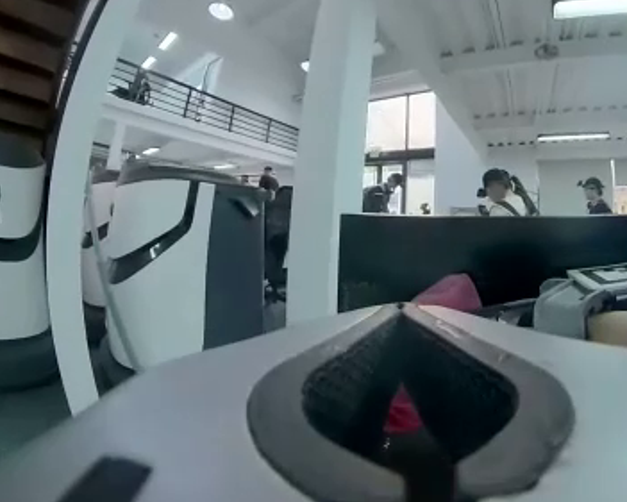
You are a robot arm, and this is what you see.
Point <233, 270> vs point <283, 234>, which is nearer the lens? Use a full sentence.
Out of point <233, 270> and point <283, 234>, closest to the camera is point <233, 270>.
i need the depth for point <390, 229>
Use a full sentence.
The camera sees point <390, 229> at a depth of 0.27 m.
Let me know the depth of point <202, 297>. Use a full sentence.
Measured from the camera, point <202, 297> is 1.24 m away.
